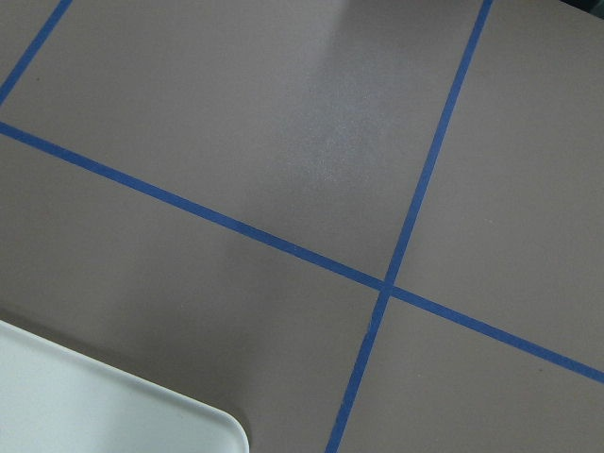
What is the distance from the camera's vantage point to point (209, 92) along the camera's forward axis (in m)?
0.434

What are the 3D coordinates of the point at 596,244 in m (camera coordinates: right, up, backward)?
(0.304, -0.021, -0.448)

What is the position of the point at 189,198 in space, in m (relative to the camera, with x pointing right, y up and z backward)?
(-0.106, 0.025, -0.407)

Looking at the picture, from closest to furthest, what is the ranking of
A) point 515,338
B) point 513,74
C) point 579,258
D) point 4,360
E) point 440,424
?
point 4,360, point 440,424, point 515,338, point 579,258, point 513,74

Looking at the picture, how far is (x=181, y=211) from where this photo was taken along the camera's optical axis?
403 millimetres

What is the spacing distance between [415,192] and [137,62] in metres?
0.306

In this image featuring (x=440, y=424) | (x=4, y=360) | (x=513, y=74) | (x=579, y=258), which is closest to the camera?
(x=4, y=360)

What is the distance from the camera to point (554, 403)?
1.331ft

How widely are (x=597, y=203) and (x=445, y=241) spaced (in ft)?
0.587

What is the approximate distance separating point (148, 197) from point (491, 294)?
13.33 inches

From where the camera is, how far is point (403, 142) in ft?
1.467

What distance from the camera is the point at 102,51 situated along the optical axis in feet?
1.408

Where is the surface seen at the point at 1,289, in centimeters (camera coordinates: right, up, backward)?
(-25.6, -5.5, -36.9)

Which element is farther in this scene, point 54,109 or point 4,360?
point 54,109

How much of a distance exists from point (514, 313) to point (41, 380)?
425mm

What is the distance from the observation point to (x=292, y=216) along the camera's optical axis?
415mm

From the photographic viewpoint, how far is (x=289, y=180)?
0.423 meters

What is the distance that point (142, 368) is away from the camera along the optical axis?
0.368 m

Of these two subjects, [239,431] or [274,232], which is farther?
[274,232]

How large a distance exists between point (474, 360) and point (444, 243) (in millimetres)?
112

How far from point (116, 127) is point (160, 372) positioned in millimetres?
229

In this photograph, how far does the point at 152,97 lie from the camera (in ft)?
1.394

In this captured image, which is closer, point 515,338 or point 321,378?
point 321,378
